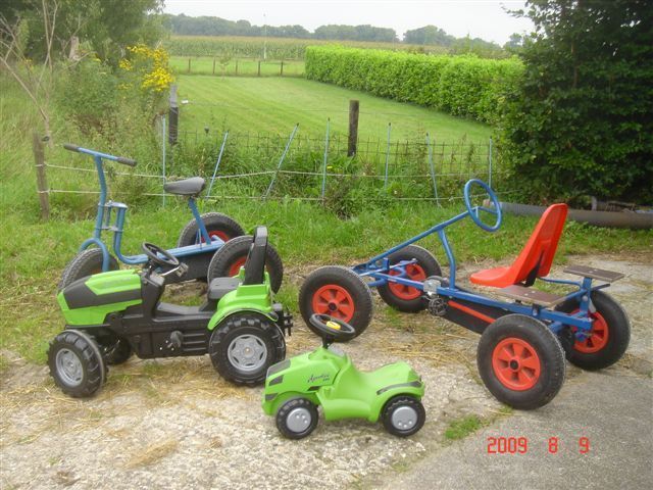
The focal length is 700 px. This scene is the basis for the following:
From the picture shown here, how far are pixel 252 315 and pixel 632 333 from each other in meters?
3.23

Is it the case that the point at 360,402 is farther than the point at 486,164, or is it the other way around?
the point at 486,164

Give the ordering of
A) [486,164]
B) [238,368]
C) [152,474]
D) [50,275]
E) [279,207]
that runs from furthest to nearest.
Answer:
[486,164]
[279,207]
[50,275]
[238,368]
[152,474]

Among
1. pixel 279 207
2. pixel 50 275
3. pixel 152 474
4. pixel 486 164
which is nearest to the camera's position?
pixel 152 474

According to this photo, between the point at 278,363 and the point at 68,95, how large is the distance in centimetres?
978

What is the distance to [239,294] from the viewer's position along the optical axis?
4.43 meters

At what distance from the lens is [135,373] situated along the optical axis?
4680mm

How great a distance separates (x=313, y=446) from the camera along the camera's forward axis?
381cm

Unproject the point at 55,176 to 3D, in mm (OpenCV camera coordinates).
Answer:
(-3462, -880, 8883)

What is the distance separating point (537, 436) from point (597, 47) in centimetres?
623

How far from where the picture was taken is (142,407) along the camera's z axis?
4219mm

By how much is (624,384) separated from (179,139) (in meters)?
6.53

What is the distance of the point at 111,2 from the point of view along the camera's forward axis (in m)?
17.3

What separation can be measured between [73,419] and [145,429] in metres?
0.47

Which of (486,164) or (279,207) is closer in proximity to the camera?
(279,207)

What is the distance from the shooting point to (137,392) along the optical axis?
4.42 m

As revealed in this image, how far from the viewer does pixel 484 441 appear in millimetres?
3904

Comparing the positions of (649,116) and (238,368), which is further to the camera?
(649,116)

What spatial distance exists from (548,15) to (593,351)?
17.8 ft

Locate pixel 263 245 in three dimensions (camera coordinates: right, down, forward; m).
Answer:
(-0.40, 0.00, 4.39)

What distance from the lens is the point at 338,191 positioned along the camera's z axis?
8.66 metres

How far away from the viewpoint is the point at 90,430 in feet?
13.0

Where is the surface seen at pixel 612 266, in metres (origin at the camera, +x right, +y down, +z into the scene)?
(3.05, 0.23, 7.41)
